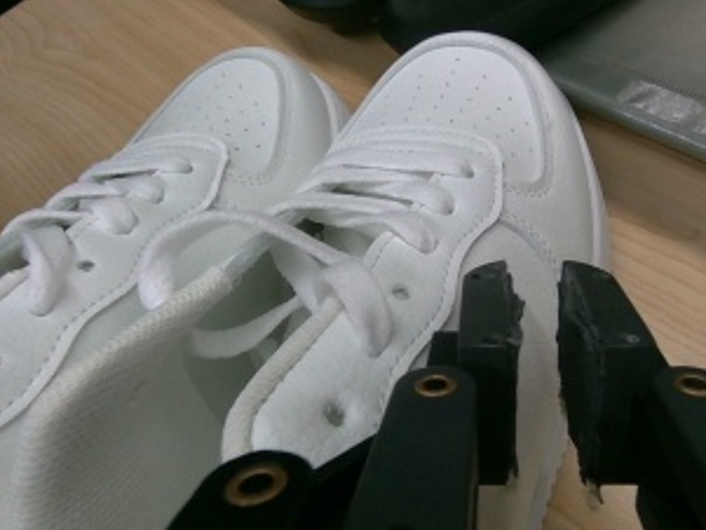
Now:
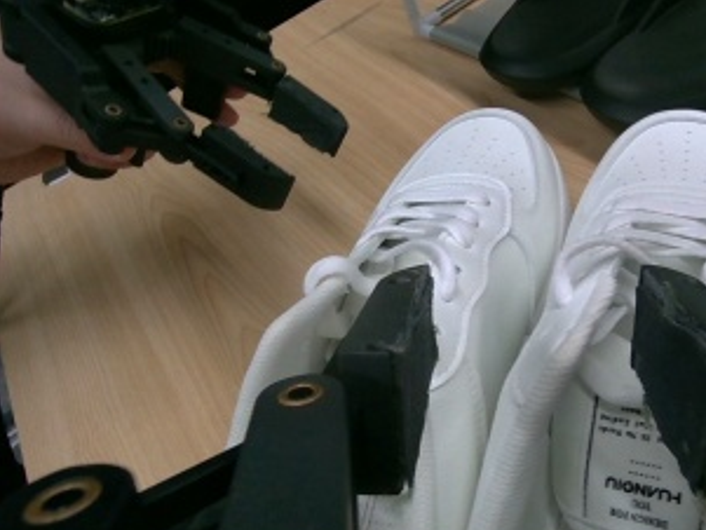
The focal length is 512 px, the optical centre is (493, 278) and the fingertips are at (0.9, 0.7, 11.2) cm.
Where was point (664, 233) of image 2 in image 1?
[363, 194]
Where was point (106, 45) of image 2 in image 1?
out of view
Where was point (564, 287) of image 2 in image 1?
[152, 287]
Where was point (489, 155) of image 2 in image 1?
[225, 108]
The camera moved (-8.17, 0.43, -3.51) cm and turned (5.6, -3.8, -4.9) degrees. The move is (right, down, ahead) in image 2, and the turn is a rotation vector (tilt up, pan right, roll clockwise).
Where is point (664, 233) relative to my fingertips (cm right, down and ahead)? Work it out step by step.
Match in image 1: (363, 194)
Lens distortion: small
Without the rotation = (363, 194) rotated by (-5.6, 3.8, 4.9) degrees = (405, 236)
Disparity in x = 405 − 664 = -259 px
Pixels from centre = 405 − 493 = -88 px
Depth = (focal length × move right − pixels from centre × move ahead) / disparity = (512 × (-8.17) − (-88) × (-3.51)) / (-259) = (-4183.04 − 308.88) / (-259) = -4491.92 / (-259) = 17.3 cm
Right of the camera = (x − centre x) × depth / focal length = (664 − 493) × 17.3 / 512 = 5.8 cm
Down from the camera = (y − centre y) × depth / focal length = (233 − 278) × 17.3 / 512 = -1.5 cm
Offset = (right, down, depth) − fingertips = (5.8, -1.5, 17.3) − (0.9, 0.7, 11.2) = (4.9, -2.2, 6.1) cm
Would closing now pinch that exact spot? no
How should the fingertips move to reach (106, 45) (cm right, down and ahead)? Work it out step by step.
Match in image 1: out of view, so can't triangulate
Depth ≈ 20.6 cm
Right of the camera ≈ -15.8 cm
Down from the camera ≈ -9.5 cm
Offset = (right, down, depth) − fingertips = (-15.8, -9.5, 20.6) − (0.9, 0.7, 11.2) = (-16.7, -10.2, 9.4) cm
Would closing now pinch that exact spot? no
